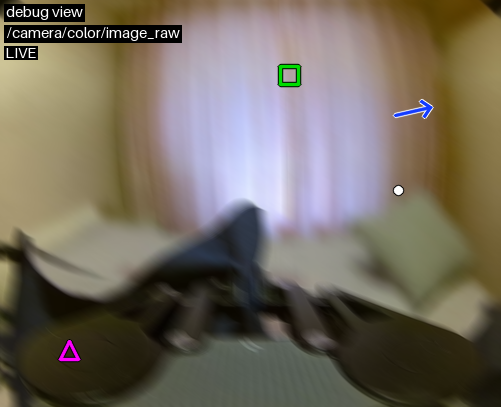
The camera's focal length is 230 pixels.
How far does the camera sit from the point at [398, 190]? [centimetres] From the viewpoint of this photo, the point at [398, 190] is 126.8 centimeters away.
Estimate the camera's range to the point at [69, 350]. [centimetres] Relative to the camera, the point at [69, 350] sits at a depth of 4.2 centimeters.
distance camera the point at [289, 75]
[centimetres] In this image, the depth of the point at [289, 75] is roughly 120.7 centimeters.
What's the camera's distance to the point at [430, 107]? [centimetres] Seen from the camera, the point at [430, 107] lies at a depth of 106.2 centimeters.
